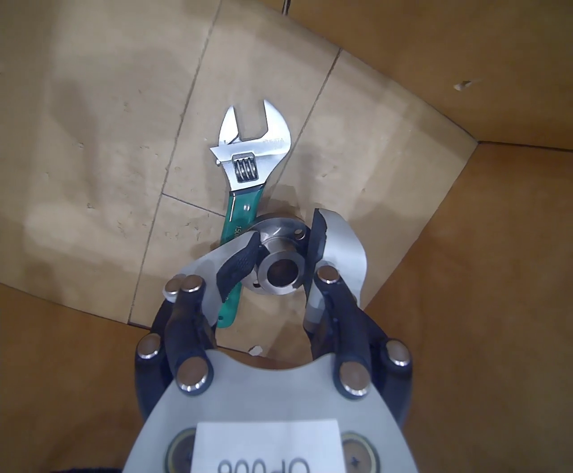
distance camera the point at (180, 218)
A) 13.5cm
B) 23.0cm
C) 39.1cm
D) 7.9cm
A) 13.5cm
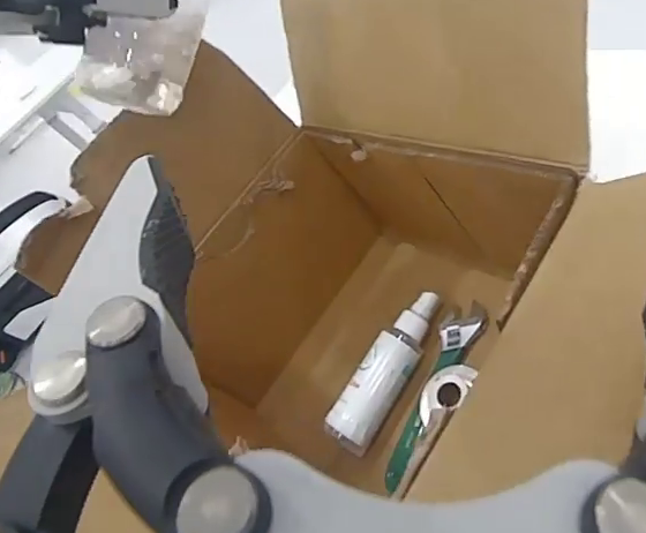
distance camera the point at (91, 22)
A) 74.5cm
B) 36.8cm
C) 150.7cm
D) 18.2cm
B) 36.8cm
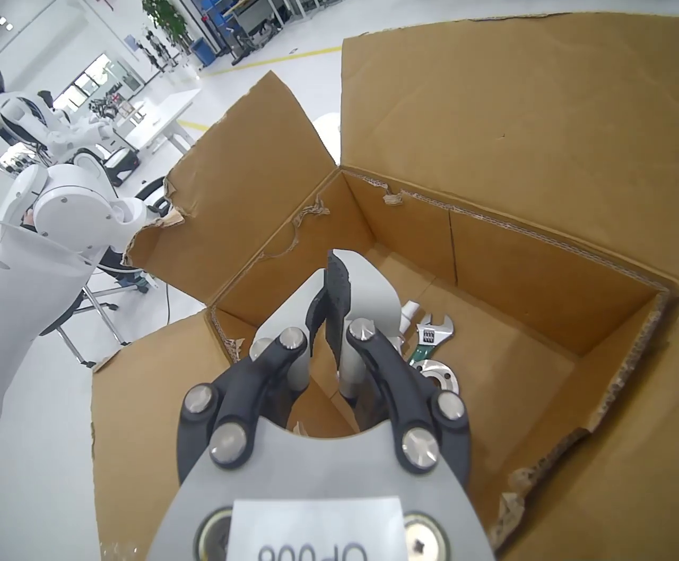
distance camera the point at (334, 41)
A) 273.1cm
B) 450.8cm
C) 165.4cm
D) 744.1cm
A) 273.1cm
